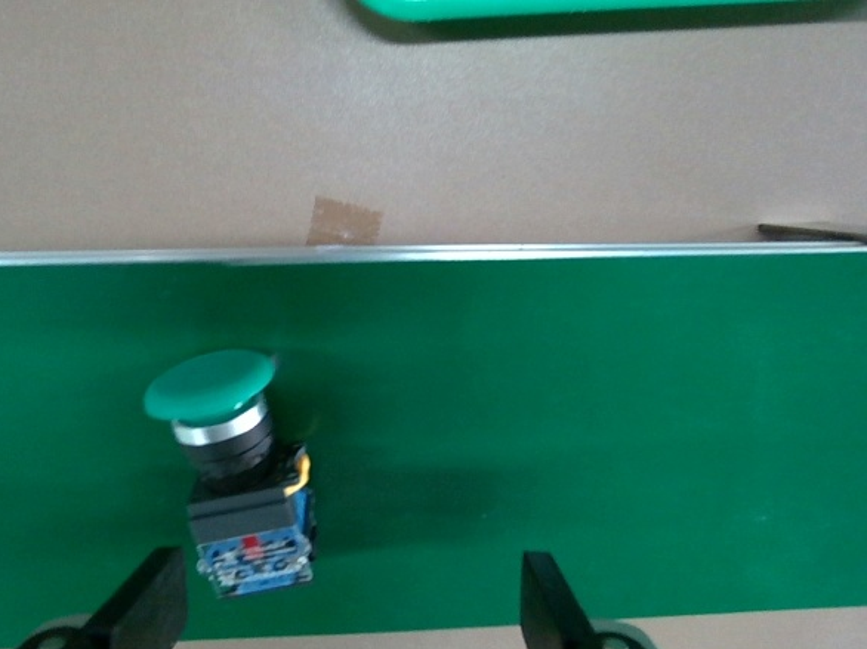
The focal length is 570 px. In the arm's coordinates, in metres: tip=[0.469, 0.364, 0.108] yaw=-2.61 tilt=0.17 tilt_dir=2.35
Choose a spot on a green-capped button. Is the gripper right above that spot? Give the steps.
Green-capped button: at (207, 388)
Where the gripper would land: (360, 488)
Error right in the image ≈ -0.044 m
Error up in the image ≈ 0.048 m
Image right, in the arm's axes = (cos(yaw), sin(yaw)) = (cos(-2.61), sin(-2.61)) = (-0.862, -0.507)
Image up, in the arm's axes = (-sin(yaw), cos(yaw)) = (0.507, -0.862)
Move = error right × image right + error up × image up = -0.044 × (-0.862, -0.507) + 0.048 × (0.507, -0.862) = (0.062, -0.019) m
Goal = tip + move = (0.469, 0.364) + (0.062, -0.019) = (0.531, 0.345) m
Distance to move = √(0.062² + (-0.019)²) = 0.065 m
Lined up (within 0.02 m)? 0.065 ≥ 0.02, so no
